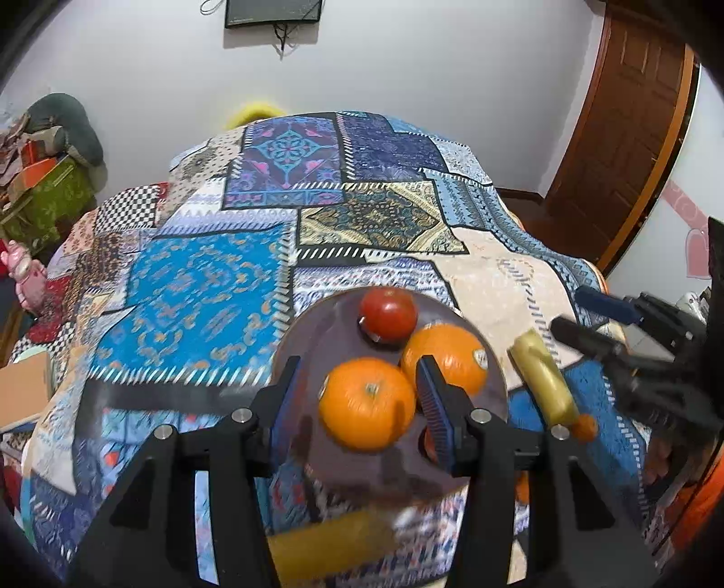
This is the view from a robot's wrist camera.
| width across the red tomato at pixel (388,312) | 49 mm. |
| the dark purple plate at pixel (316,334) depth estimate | 225 mm. |
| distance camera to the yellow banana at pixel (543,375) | 214 mm. |
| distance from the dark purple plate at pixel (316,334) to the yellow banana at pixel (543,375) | 213 mm. |
